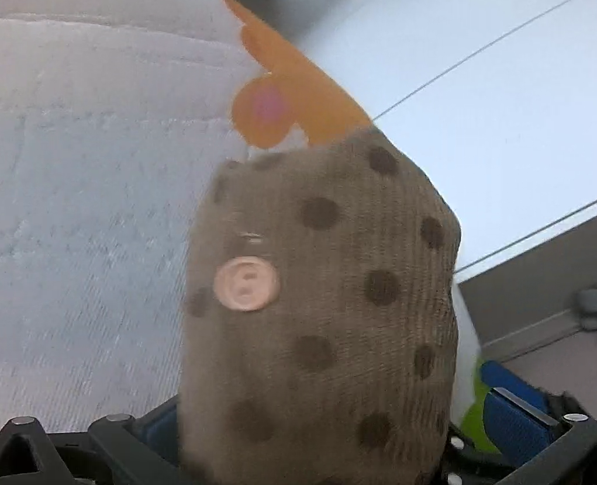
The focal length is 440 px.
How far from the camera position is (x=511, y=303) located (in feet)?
2.629

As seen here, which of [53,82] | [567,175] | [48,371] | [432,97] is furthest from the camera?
[432,97]

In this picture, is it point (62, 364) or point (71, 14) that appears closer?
point (62, 364)

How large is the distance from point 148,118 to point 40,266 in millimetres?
92

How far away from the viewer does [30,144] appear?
14.4cm

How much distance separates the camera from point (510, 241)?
61.9cm

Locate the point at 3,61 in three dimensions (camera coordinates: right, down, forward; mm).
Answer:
(-127, -79, 142)

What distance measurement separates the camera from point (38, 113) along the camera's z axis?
0.493 ft

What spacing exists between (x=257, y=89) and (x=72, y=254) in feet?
0.549

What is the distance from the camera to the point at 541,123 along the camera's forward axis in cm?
62.0

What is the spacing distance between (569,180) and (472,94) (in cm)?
25.6

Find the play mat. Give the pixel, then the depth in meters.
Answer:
[53,193], 0.145 meters

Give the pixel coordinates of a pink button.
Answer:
(246, 284)

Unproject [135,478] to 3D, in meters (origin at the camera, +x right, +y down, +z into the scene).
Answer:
(-0.031, 0.042, 0.067)

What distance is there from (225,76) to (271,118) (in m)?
0.040

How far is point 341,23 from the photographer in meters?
1.066

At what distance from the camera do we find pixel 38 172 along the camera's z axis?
143mm

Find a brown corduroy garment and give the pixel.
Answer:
(322, 321)

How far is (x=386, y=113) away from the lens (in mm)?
871

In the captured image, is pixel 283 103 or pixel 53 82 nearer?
pixel 53 82
